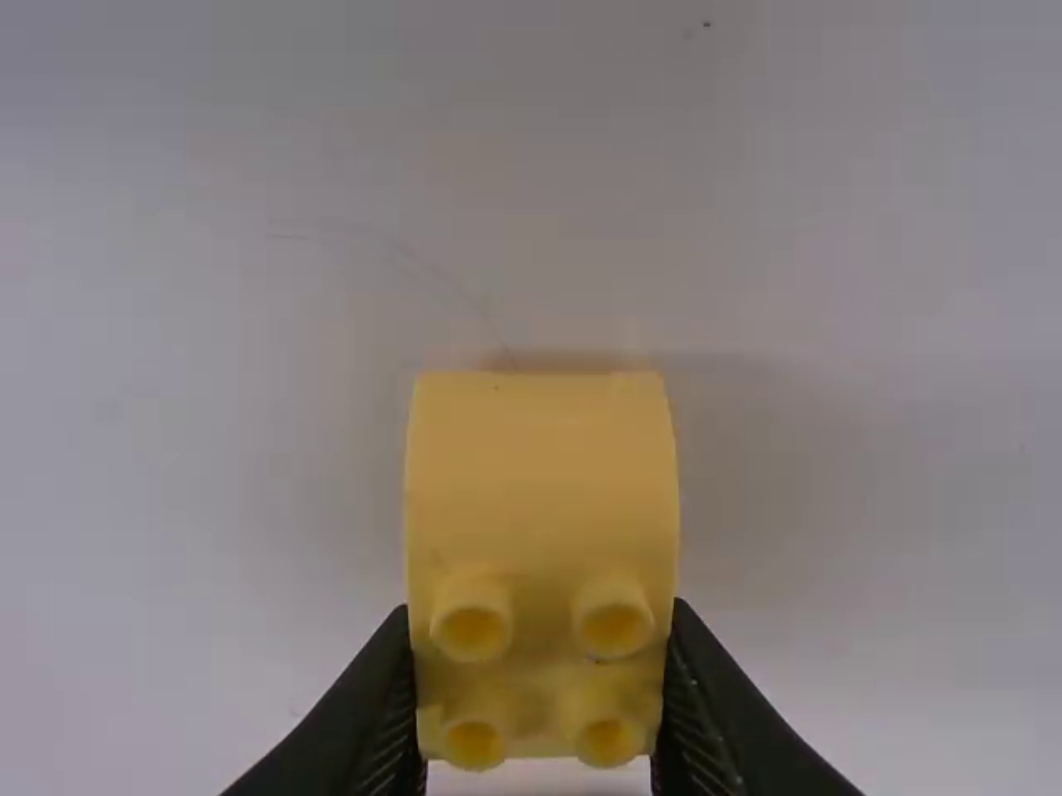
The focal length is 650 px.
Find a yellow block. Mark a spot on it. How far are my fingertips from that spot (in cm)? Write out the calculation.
Where the fingertips would meet: pixel (548, 639), depth ≈ 9.5 cm
Yellow block: pixel (543, 476), depth ≈ 7.9 cm
Forward = object depth - fingertip depth = 7.9 - 9.5 = -1.6 cm
Right of the fingertips ≈ -0.1 cm
Down from the fingertips ≈ -2.6 cm
Distance = sqrt(forward^2 + right^2 + down^2) = sqrt((-1.6)^2 + (-0.1)^2 + (-2.6)^2) = 3.1 cm
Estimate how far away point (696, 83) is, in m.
0.078
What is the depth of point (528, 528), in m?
0.077
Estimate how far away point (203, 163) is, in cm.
8.1
